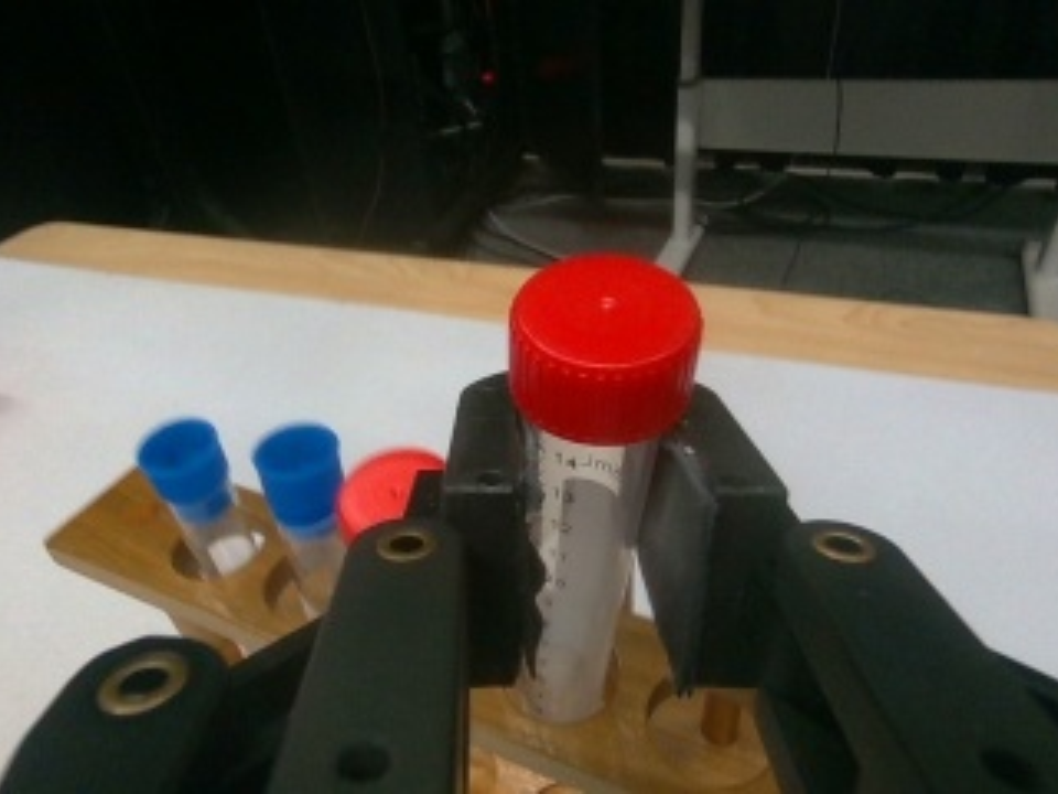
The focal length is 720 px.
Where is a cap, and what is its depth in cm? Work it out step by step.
Position in the image: (295, 454)
Edge pixels: (299, 425), (299, 534)
Size in pixels = 534 − 425 = 109 px
Actual size ≈ 2.1 cm
Depth = focal length × actual size / size in pixels = 720 × 2.1 / 109 = 13.9 cm
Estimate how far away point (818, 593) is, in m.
0.062
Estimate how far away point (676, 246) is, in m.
1.685
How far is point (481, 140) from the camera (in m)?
1.922
